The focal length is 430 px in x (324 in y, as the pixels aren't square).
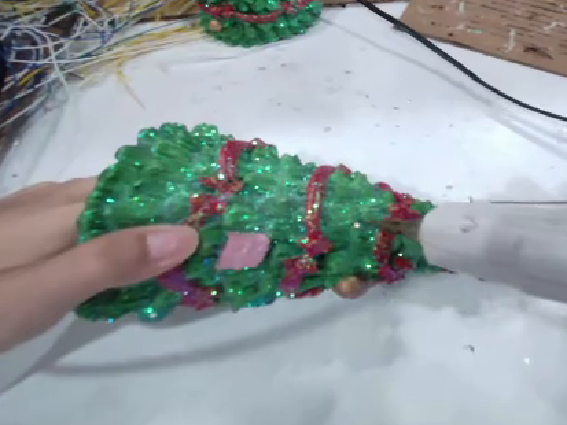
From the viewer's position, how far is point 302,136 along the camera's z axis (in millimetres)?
275

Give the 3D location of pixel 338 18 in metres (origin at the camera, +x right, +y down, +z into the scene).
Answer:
(0.040, -0.209, 0.319)

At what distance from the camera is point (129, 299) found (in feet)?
0.582

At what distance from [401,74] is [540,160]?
124 mm

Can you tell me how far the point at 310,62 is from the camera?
30.3 cm

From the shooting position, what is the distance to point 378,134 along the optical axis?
264 mm

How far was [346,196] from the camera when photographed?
180 mm

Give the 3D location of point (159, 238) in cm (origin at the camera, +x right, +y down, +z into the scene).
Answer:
(-3.6, 0.8, 15.3)

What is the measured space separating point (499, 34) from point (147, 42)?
0.277 meters

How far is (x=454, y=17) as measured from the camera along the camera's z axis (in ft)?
0.916

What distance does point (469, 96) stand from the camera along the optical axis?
0.850ft

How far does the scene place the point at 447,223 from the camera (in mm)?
137

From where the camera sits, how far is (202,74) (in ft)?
1.042

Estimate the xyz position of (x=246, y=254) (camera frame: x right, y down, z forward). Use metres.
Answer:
(-0.011, 0.017, 0.169)

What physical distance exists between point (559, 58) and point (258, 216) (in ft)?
0.833
